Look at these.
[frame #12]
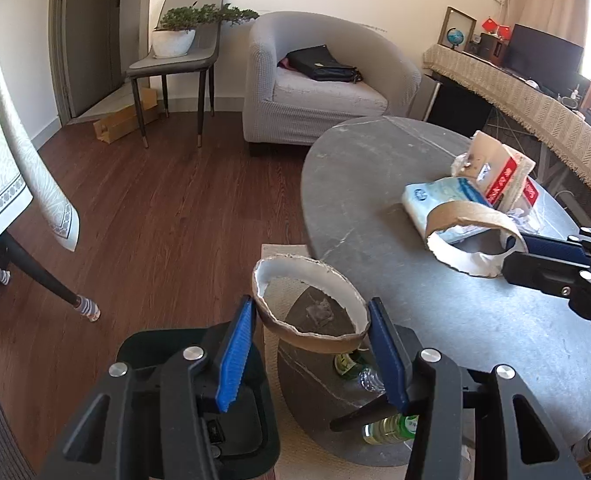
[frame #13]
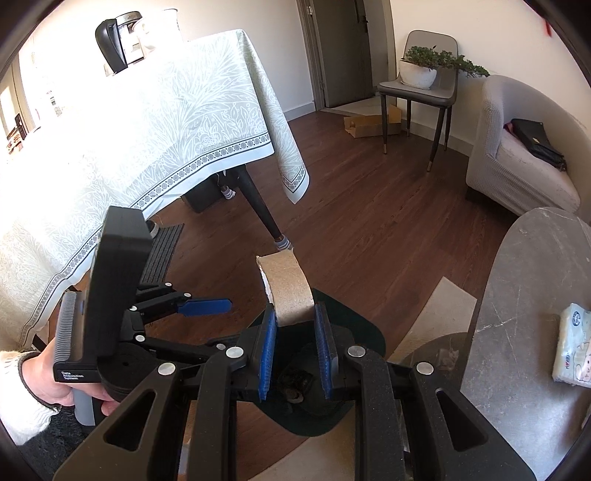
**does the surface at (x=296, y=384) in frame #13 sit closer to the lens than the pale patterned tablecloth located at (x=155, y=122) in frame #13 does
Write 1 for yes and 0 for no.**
0

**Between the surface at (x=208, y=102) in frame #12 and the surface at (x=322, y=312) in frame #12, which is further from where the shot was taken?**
The surface at (x=208, y=102) in frame #12.

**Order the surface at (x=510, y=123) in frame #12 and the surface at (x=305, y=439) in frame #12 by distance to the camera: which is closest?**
The surface at (x=305, y=439) in frame #12.

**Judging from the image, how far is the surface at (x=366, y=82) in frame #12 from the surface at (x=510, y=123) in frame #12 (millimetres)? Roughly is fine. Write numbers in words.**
Nine hundred eighty millimetres.

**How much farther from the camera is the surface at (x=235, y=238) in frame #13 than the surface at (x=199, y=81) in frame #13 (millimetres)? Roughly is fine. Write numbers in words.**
Six hundred forty-eight millimetres.

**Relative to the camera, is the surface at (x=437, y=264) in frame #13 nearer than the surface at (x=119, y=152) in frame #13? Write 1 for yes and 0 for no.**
0

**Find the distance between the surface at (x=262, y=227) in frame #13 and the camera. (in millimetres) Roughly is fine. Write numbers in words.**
Nine hundred fifty-three millimetres.

